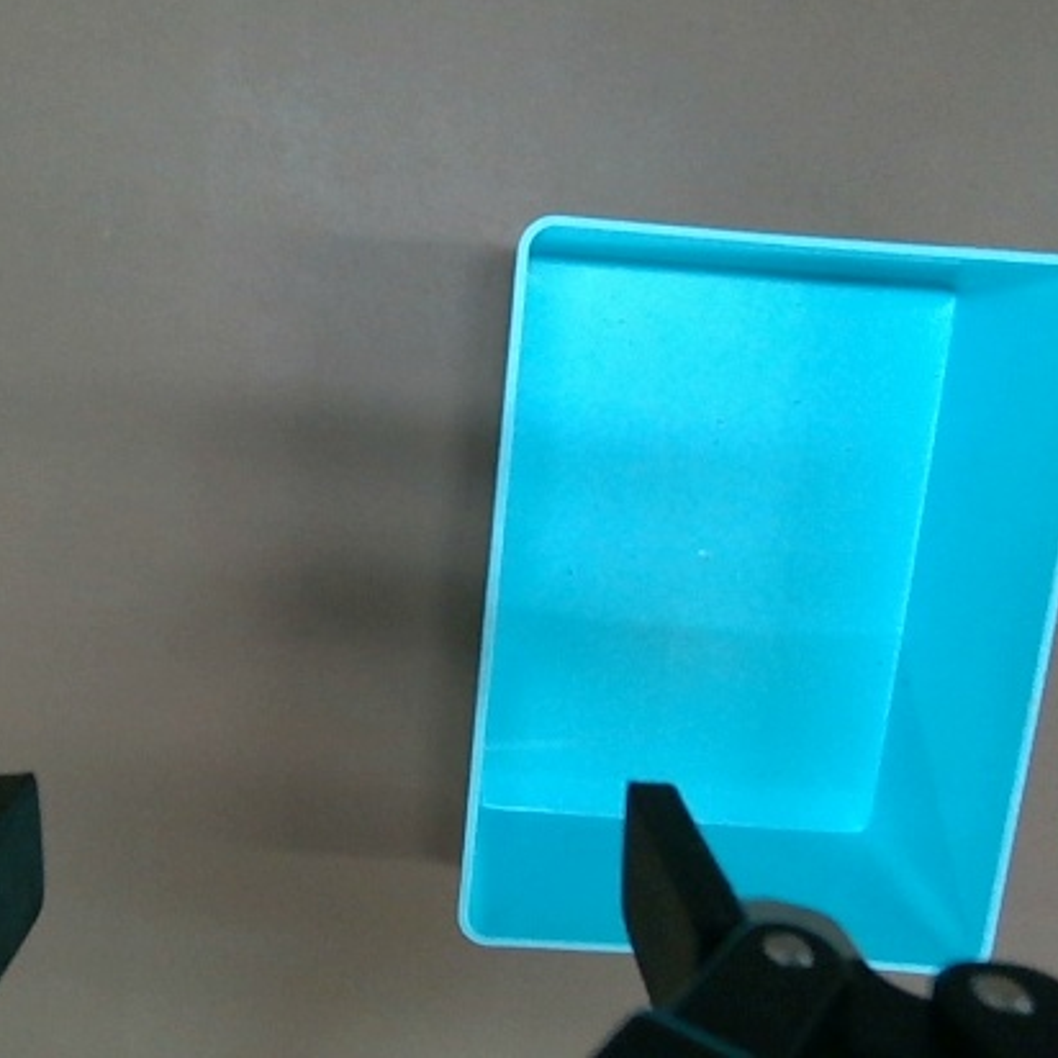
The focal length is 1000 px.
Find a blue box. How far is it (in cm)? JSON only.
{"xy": [792, 460], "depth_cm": 50.6}
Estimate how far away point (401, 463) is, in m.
0.51
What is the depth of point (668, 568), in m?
0.52
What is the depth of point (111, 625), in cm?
52.4
